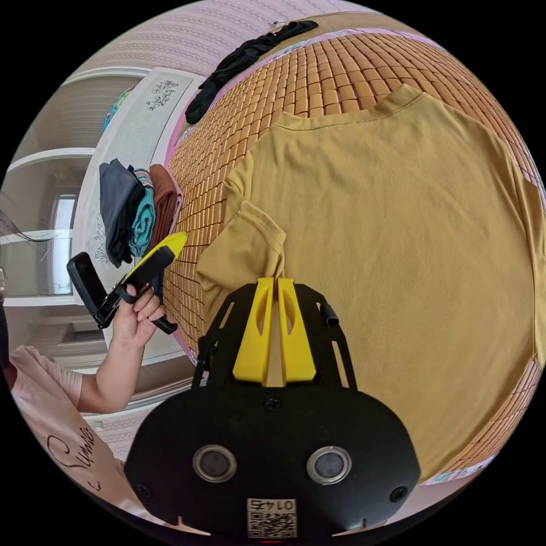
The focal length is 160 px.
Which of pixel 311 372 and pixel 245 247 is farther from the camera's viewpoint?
pixel 245 247

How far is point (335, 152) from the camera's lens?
13.4 cm

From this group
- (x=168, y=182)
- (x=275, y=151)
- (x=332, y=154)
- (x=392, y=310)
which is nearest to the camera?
(x=392, y=310)

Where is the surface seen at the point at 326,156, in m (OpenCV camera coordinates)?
(0.058, -0.136, 0.141)

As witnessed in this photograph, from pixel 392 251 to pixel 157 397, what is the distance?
196.4cm

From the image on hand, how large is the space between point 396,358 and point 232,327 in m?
0.136

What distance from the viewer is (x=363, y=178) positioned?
121mm

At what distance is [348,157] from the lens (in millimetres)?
126

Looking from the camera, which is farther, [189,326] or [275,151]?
[189,326]

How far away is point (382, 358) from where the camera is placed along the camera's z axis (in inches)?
4.38

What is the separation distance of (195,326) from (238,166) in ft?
1.169

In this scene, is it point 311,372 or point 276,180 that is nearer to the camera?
point 311,372

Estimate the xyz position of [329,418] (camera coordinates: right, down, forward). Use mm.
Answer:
(18, 45, 38)

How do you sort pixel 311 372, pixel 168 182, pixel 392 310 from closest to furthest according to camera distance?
pixel 311 372
pixel 392 310
pixel 168 182

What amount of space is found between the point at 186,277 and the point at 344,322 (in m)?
0.375

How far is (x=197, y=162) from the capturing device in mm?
369

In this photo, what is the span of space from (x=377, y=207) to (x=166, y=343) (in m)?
1.532

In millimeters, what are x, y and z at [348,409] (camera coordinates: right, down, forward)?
(26, 44, 40)

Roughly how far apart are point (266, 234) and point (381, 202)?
0.128 meters

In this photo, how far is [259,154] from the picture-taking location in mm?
199

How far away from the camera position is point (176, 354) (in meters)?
1.162

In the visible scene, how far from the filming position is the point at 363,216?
12.6 centimetres

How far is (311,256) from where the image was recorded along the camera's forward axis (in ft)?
0.520
